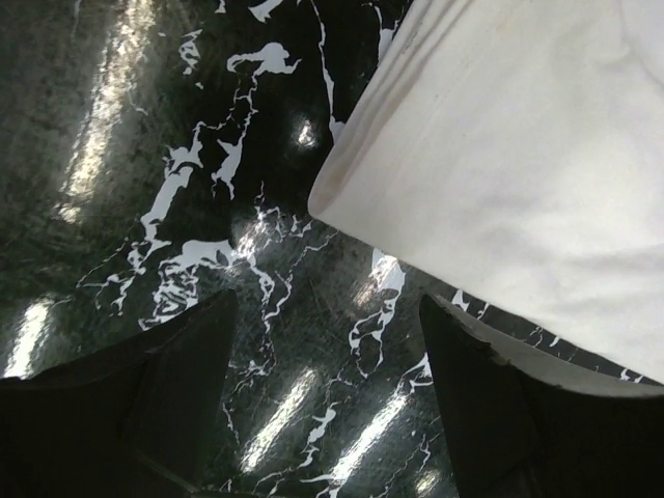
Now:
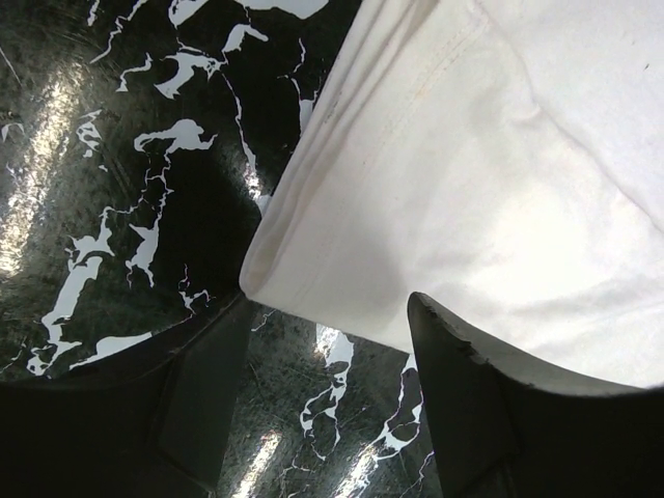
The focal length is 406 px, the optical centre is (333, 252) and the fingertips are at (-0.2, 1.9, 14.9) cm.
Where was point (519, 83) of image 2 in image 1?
[610, 19]
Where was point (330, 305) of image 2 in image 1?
[388, 233]
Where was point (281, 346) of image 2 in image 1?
[339, 267]
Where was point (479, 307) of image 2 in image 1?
[532, 253]
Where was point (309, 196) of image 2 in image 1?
[380, 126]
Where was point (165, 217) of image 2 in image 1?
[248, 135]
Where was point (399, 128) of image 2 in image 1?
[475, 63]
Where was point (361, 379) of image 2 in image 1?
[408, 308]
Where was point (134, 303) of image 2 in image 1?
[216, 212]
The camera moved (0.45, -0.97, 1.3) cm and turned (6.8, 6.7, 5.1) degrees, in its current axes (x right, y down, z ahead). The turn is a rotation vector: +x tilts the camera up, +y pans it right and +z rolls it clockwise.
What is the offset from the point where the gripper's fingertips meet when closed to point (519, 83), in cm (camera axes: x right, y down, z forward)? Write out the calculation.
In image 1: (610, 19)
Lens distortion: small
Corrected for the turn = (610, 19) rotated by (-6.8, -6.7, -5.1) degrees = (515, 73)
Parallax in y = 73 - 83 = -10 px
Pixels from centre = 73 - 252 = -179 px
Depth = (focal length × move down - pixels from centre × move ahead) / parallax = (406 × (-0.97) - (-179) × 1.3) / (-10) = (-393.82 - (-232.7)) / (-10) = -161.12 / (-10) = 16.1 cm
Right of the camera ≈ 7.5 cm
Down from the camera ≈ -6.8 cm
Offset = (right, down, depth) - fingertips = (7.5, -6.8, 16.1) - (-0.2, 1.9, 14.9) = (7.7, -8.7, 1.2) cm
Between the fingers? no
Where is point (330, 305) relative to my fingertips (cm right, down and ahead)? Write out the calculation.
In image 1: (388, 233)
Lens distortion: small
Corrected for the turn = (388, 233) rotated by (-6.8, -6.7, -5.1) degrees = (340, 279)
Parallax in y = 279 - 305 = -26 px
Pixels from centre = 279 - 252 = 27 px
Depth = (focal length × move down - pixels from centre × move ahead) / parallax = (406 × (-0.97) - 27 × 1.3) / (-26) = (-393.82 - 35.1) / (-26) = -428.92 / (-26) = 16.5 cm
Right of the camera = (x - centre x) × depth / focal length = (330 - 333) × 16.5 / 406 = -0.1 cm
Down from the camera = (y - centre y) × depth / focal length = (305 - 252) × 16.5 / 406 = 2.2 cm
Offset = (right, down, depth) - fingertips = (-0.1, 2.2, 16.5) - (-0.2, 1.9, 14.9) = (0.1, 0.3, 1.6) cm
Between the fingers? maybe
